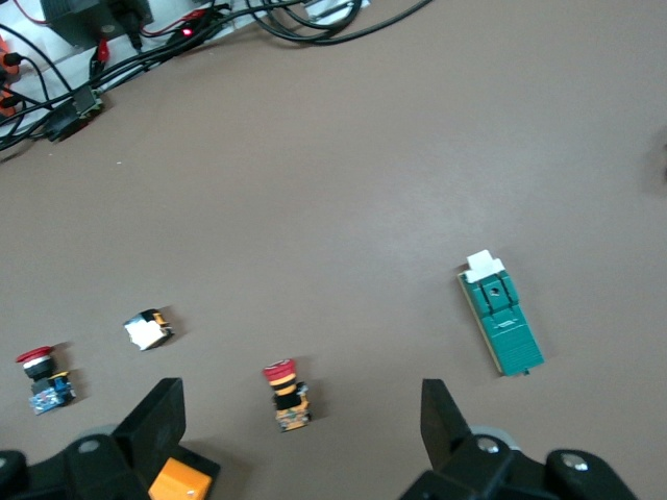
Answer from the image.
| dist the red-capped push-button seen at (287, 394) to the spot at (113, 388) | 24 cm. |
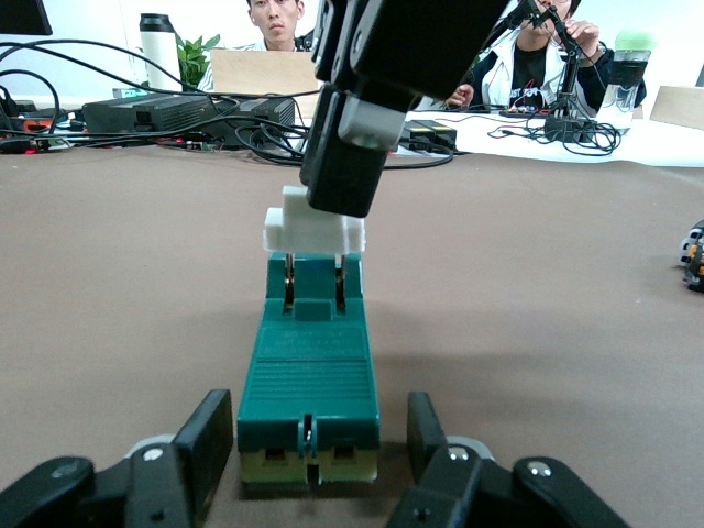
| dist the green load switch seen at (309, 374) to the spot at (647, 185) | 54 cm. |
